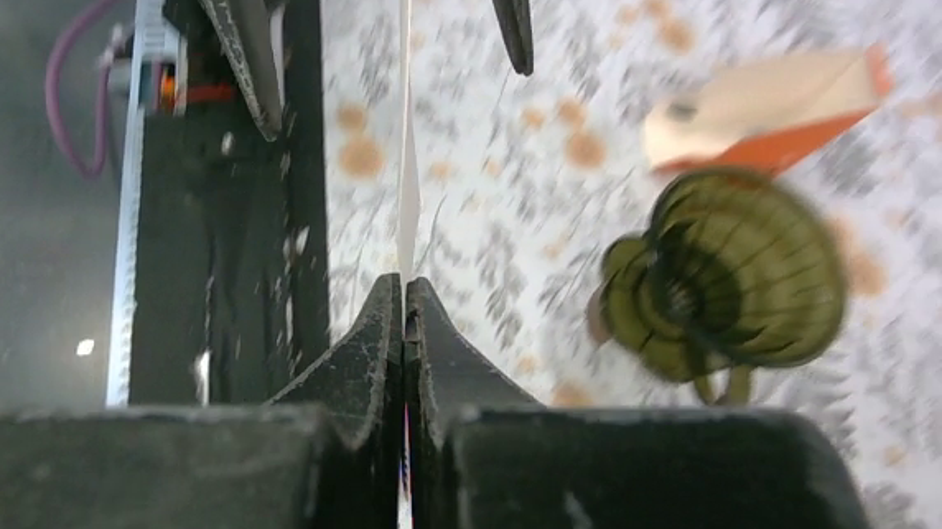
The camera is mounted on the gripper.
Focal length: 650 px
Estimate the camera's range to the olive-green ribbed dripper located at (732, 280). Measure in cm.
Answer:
The olive-green ribbed dripper located at (732, 280) sits about 36.7 centimetres away.
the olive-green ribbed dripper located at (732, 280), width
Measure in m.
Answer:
Somewhere near 0.098 metres.
